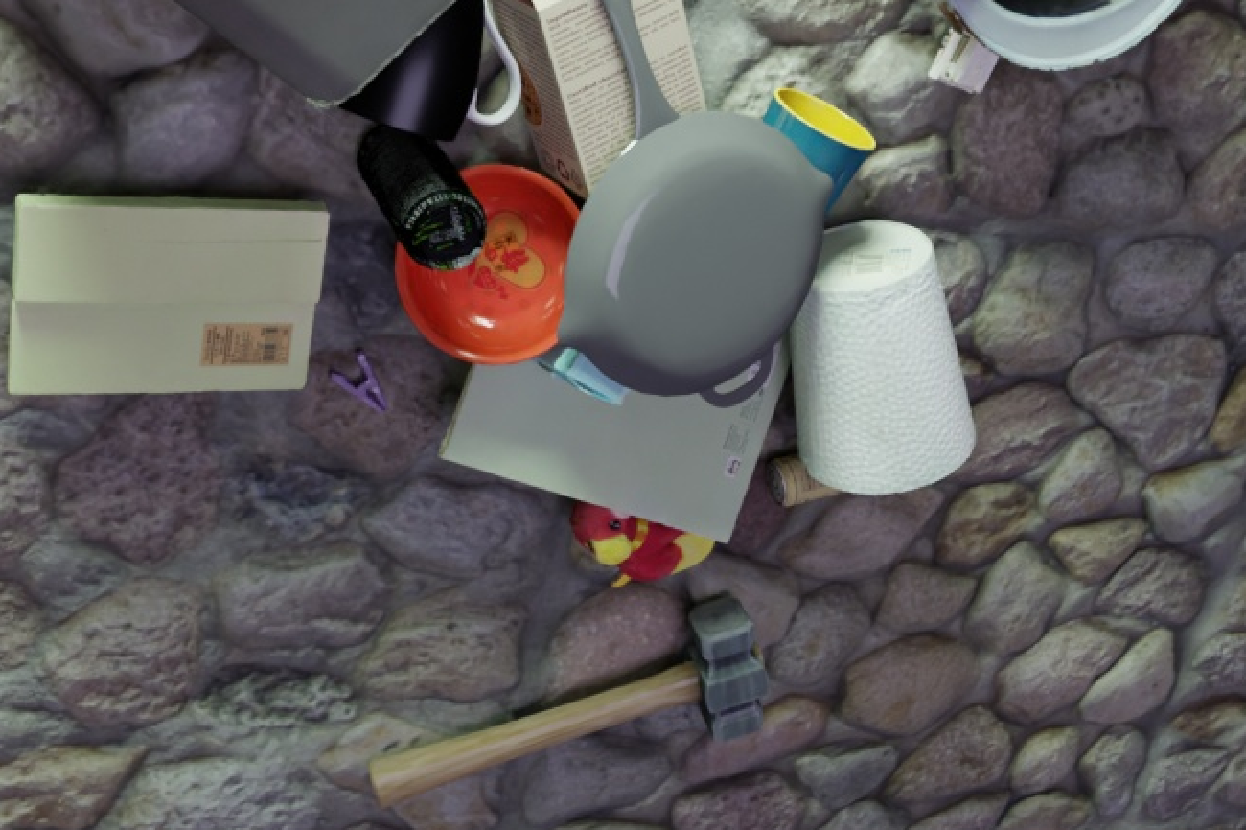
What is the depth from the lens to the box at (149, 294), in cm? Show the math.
Edge pixels: (11, 290), (321, 296)
True size across the view ≈ 19.1 cm
Size in the image = √((321 − 11)² + (296 − 290)²) = 310 px
Focal length ≈ 1760 px
Distance = focal length × true size / size in the image = 1760 × 19.1 / 310 = 108.4 cm
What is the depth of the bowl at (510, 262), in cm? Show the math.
Edge pixels: (486, 163), (486, 365)
True size across the view ≈ 13.2 cm
Size in the image = 365 − 163 = 202 px
Distance = focal length × true size / size in the image = 1760 × 13.2 / 202 = 115.0 cm
